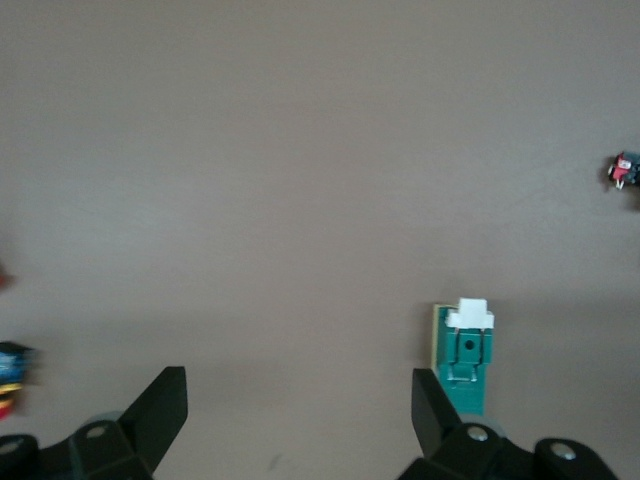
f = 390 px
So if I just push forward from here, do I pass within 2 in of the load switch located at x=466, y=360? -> No
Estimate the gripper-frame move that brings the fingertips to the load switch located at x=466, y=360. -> 5.5 in to the right, 2.4 in down, 7.2 in forward
